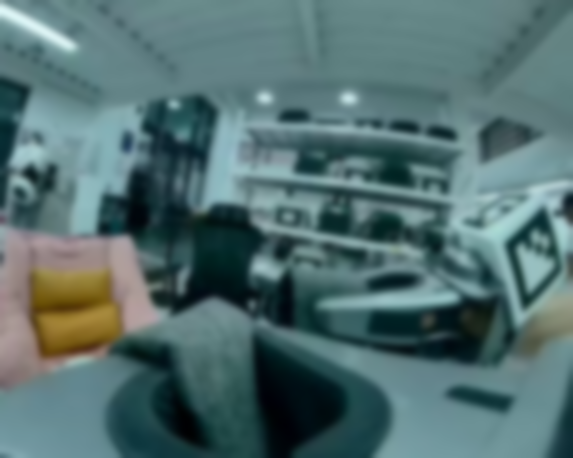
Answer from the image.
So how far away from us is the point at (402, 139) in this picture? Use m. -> 1.65
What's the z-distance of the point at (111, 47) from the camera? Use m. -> 1.74
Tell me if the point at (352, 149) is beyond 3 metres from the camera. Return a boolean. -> false
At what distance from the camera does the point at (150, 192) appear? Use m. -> 4.52
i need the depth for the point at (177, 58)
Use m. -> 2.15
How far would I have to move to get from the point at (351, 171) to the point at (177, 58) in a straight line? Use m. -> 2.55
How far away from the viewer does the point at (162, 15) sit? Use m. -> 1.43
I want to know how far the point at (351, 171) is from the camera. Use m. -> 1.93
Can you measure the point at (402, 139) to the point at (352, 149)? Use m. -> 0.53
